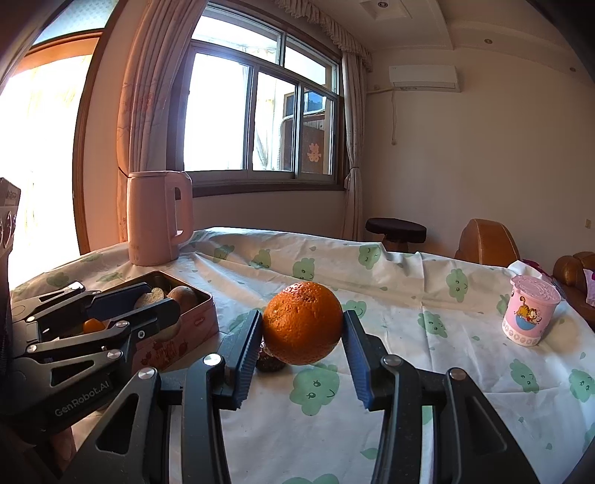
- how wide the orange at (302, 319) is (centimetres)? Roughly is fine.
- About 4 cm.
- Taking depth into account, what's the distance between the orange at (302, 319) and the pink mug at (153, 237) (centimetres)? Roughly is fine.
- About 48 cm.
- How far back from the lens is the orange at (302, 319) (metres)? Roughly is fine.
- About 0.10 m.
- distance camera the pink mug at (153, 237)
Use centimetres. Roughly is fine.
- About 44 cm.
